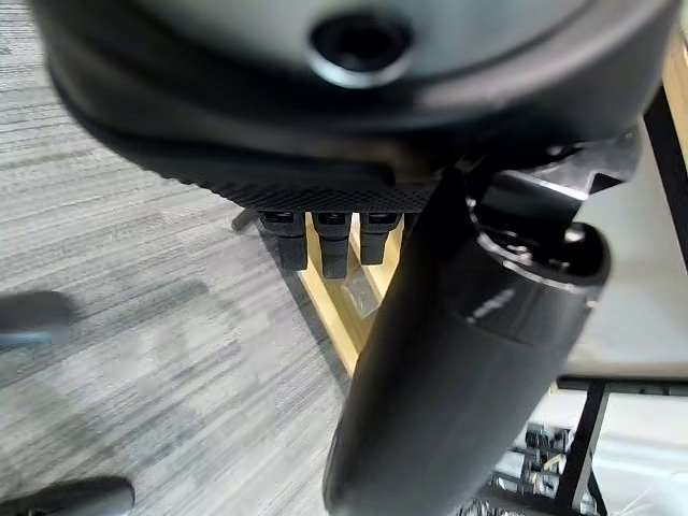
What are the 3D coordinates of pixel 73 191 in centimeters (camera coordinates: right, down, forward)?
(-44.0, -12.3, 49.8)

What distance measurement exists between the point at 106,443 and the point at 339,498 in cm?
59.5

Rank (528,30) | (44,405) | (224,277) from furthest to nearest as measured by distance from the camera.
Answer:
(224,277), (44,405), (528,30)

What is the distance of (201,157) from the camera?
0.193ft

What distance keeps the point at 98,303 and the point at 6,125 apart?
28.8 cm

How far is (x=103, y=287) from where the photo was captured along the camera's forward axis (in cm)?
50.6

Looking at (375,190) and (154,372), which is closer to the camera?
(375,190)

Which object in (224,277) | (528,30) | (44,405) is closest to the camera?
(528,30)

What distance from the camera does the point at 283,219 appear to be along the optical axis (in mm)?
137

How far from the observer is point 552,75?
45mm

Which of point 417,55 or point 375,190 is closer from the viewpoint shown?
point 417,55

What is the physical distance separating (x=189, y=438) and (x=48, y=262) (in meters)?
0.35

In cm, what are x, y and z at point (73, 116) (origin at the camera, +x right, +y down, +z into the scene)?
(-5.4, -2.9, 6.0)

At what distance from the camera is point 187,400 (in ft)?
1.83

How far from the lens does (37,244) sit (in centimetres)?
46.4

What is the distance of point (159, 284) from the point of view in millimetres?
552

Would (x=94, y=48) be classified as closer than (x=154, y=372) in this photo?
Yes

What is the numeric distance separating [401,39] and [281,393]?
705 mm

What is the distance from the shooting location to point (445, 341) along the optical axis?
0.05 meters

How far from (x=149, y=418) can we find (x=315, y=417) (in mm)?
321

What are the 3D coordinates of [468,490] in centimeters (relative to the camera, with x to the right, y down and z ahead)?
(2.1, 4.3, 6.4)

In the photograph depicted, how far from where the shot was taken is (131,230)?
0.54 metres

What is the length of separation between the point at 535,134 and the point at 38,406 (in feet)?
2.14
